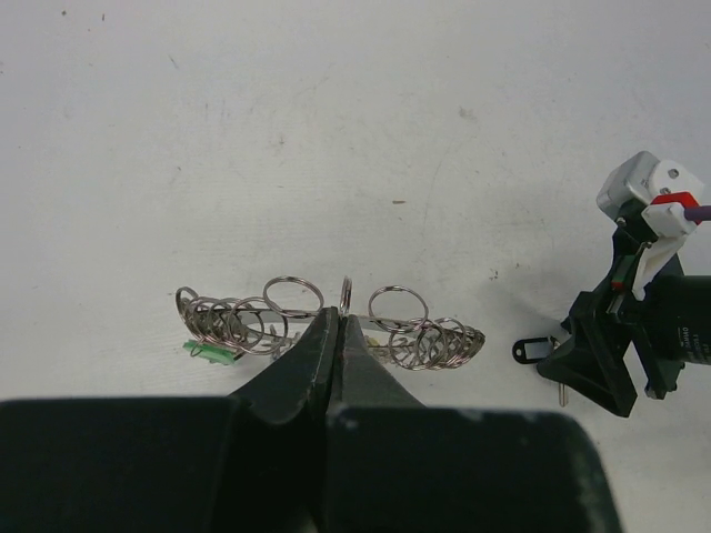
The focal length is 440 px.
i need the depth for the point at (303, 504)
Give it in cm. about 6.7 cm
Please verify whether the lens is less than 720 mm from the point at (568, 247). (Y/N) Y
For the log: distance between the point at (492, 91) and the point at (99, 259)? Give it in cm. about 41.9 cm
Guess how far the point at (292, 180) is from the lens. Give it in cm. about 40.5 cm
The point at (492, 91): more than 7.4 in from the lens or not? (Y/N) Y
